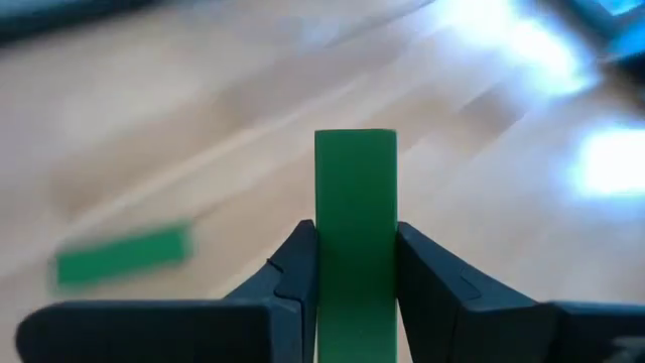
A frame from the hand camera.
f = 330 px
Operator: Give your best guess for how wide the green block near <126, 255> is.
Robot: 2.5 cm
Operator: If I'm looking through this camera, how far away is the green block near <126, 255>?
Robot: 21.8 cm
